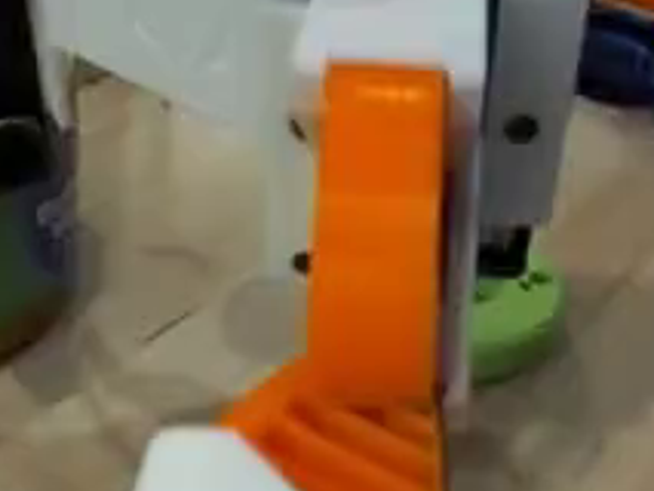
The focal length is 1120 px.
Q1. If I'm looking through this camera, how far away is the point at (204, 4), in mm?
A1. 276

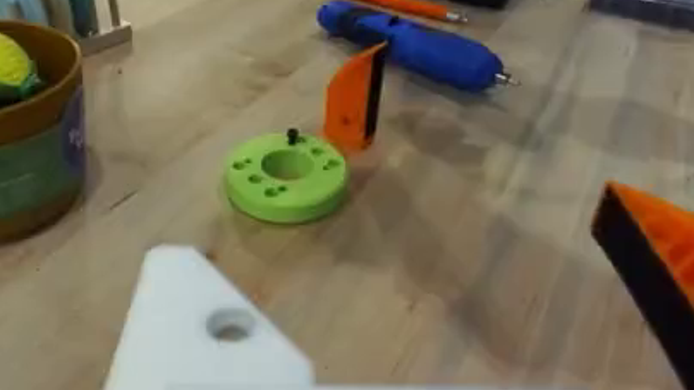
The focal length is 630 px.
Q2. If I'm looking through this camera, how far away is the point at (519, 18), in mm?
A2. 757

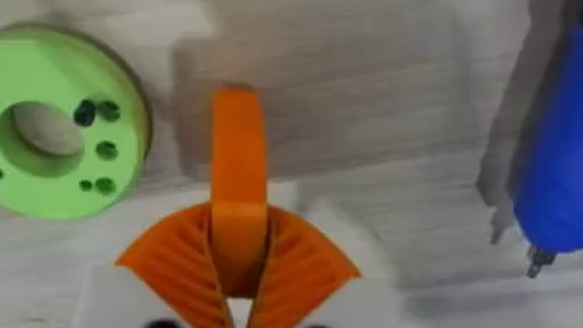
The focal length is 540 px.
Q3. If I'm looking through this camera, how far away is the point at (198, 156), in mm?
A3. 260

